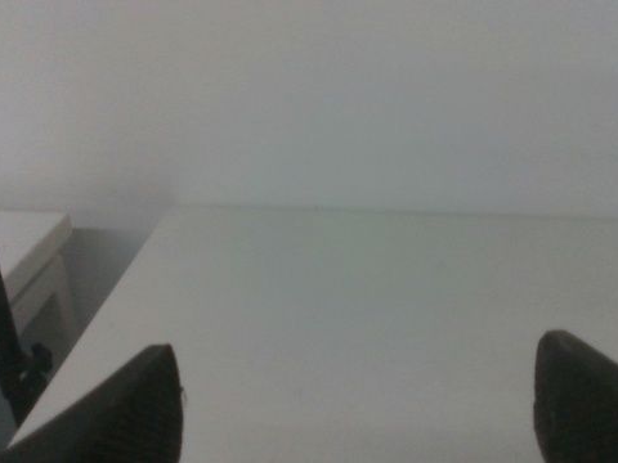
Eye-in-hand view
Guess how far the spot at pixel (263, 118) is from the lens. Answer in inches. Close to 24.2 in.
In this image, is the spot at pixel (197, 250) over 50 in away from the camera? No.
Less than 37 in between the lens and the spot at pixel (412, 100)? Yes.
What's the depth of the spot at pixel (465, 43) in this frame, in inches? 22.4 in.
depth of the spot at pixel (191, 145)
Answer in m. Roughly 0.632 m.
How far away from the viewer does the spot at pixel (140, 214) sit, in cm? I'd estimate 67.0 cm.
